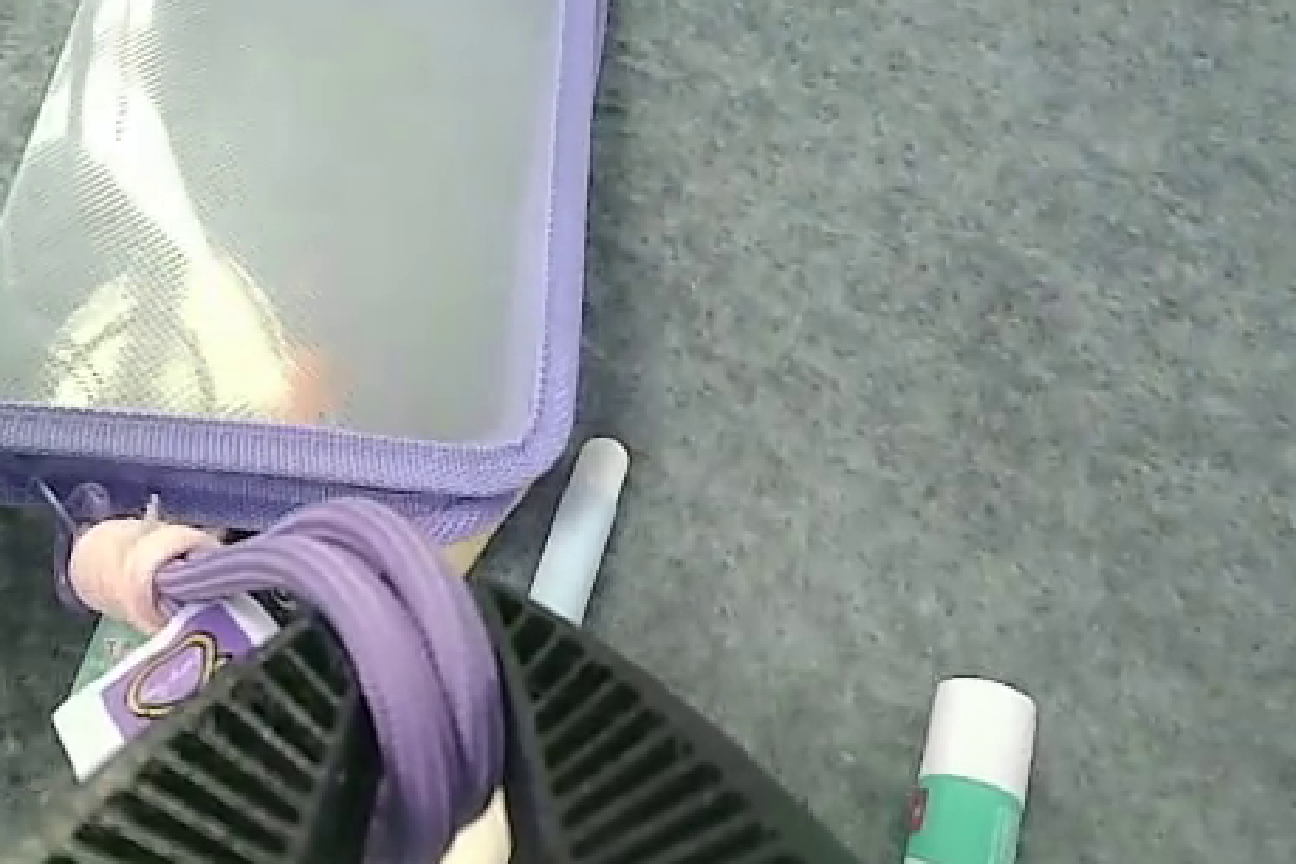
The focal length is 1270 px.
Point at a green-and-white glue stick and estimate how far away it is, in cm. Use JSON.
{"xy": [984, 721], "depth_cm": 25.3}
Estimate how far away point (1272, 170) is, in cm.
36.3
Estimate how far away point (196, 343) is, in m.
0.28
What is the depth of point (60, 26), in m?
0.33
